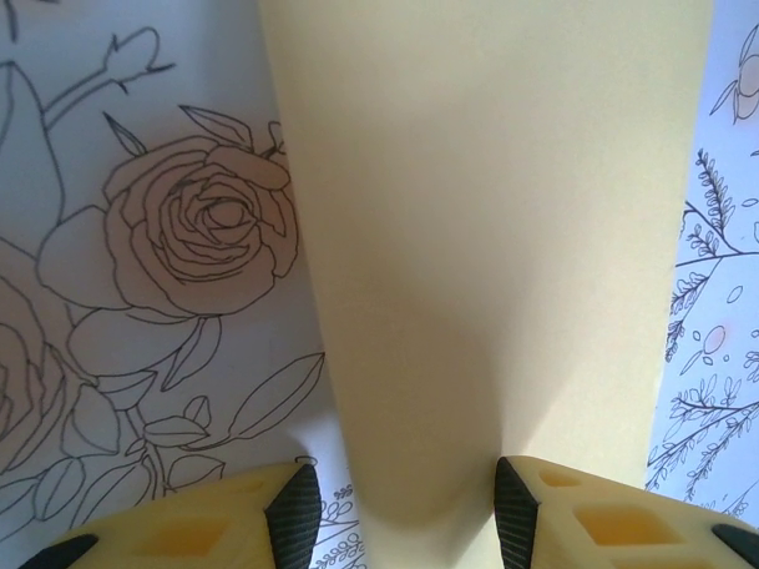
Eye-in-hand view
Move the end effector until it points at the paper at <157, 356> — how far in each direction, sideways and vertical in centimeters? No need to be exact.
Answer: left 4 centimetres, up 3 centimetres
